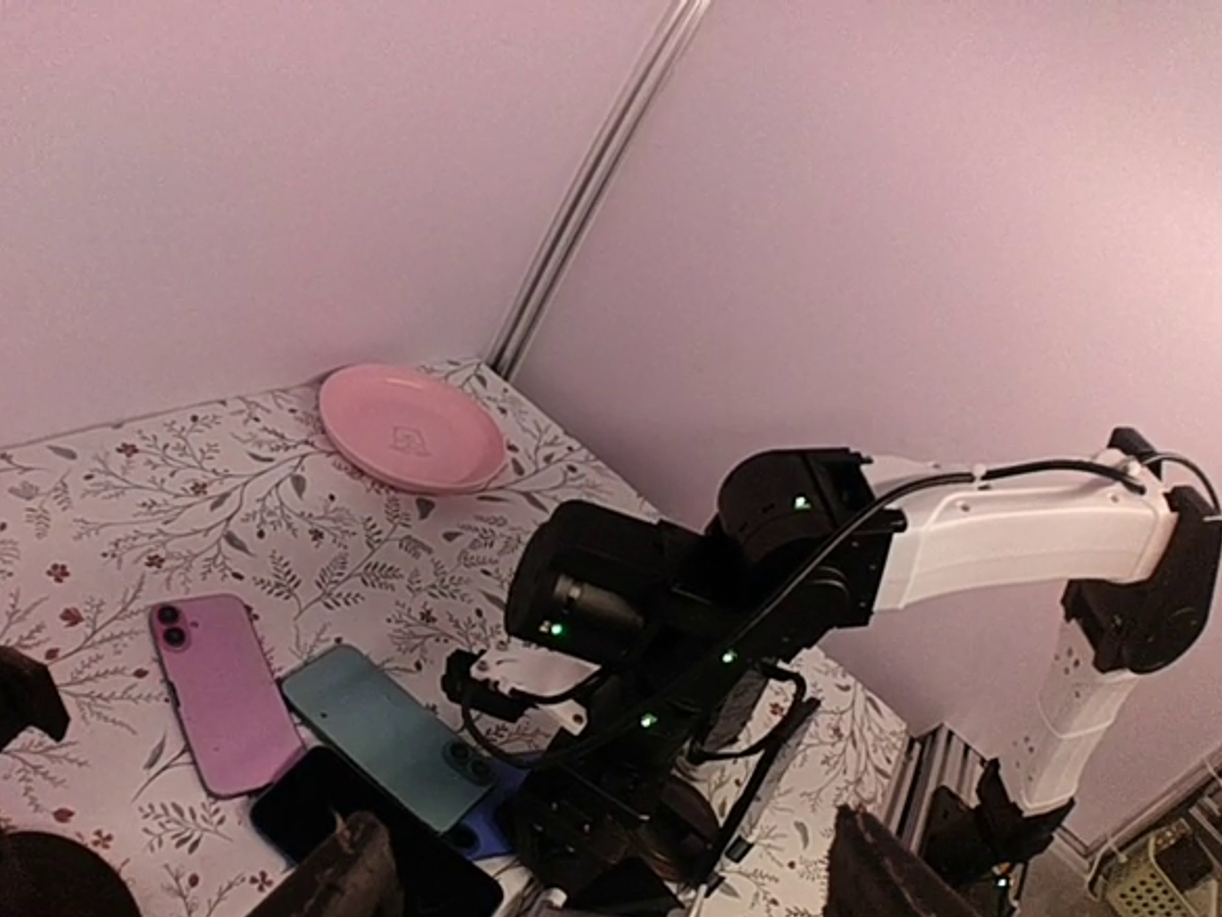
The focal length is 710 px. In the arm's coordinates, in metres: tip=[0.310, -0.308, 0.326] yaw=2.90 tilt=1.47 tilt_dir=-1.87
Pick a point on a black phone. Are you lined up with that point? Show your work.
Black phone: pixel (452, 897)
Where the gripper would land if lowered straight down: below the image
Error right in the image ≈ 0.056 m
Error up in the image ≈ 0.128 m
Image right, in the arm's axes = (cos(yaw), sin(yaw)) = (cos(2.90), sin(2.90)) = (-0.971, 0.239)
Image up, in the arm's axes = (-sin(yaw), cos(yaw)) = (-0.239, -0.971)
Move = error right × image right + error up × image up = 0.056 × (-0.971, 0.239) + 0.128 × (-0.239, -0.971) = (-0.085, -0.111) m
Target = tip + move = (0.310, -0.308) + (-0.085, -0.111) = (0.225, -0.419) m
Length of the move = √((-0.085)² + (-0.111)²) = 0.140 m
Lined up (within 0.02 m)? 0.140 ≥ 0.02, so no
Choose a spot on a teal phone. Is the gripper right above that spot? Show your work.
Teal phone: pixel (339, 694)
Where the gripper would land if lowered straight down: below the image
Error right in the image ≈ -0.042 m
Error up in the image ≈ 0.244 m
Image right, in the arm's axes = (cos(yaw), sin(yaw)) = (cos(2.90), sin(2.90)) = (-0.971, 0.239)
Image up, in the arm's axes = (-sin(yaw), cos(yaw)) = (-0.239, -0.971)
Move = error right × image right + error up × image up = -0.042 × (-0.971, 0.239) + 0.244 × (-0.239, -0.971) = (-0.018, -0.247) m
Target = tip + move = (0.310, -0.308) + (-0.018, -0.247) = (0.292, -0.555) m
Length of the move = √((-0.018)² + (-0.247)²) = 0.248 m
Lined up (within 0.02 m)? 0.248 ≥ 0.02, so no
